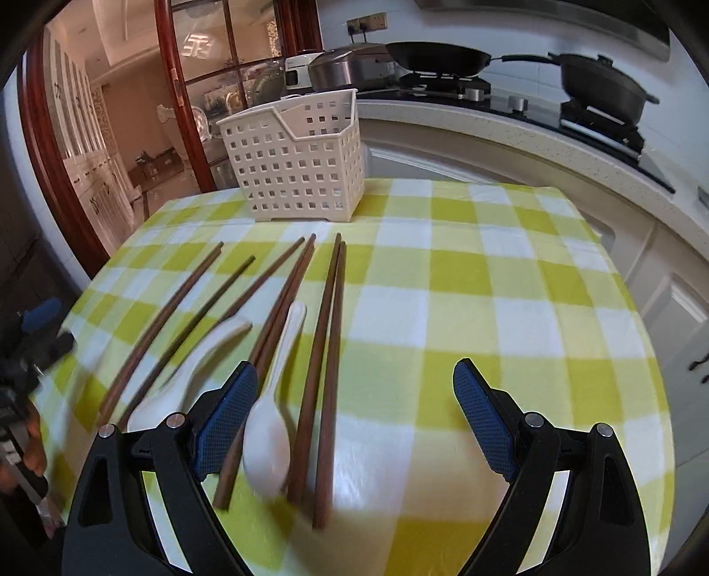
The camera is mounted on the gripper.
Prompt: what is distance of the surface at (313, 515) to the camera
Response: Looks like 11.6 centimeters.

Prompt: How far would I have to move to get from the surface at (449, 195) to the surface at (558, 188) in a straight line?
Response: About 21.3 centimeters.

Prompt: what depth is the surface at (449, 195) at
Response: About 33.8 centimeters from the camera.

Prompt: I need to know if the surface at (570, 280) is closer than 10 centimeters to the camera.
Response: no

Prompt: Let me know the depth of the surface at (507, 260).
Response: That's 24.0 centimeters.

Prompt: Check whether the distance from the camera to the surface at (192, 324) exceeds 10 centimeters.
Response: yes

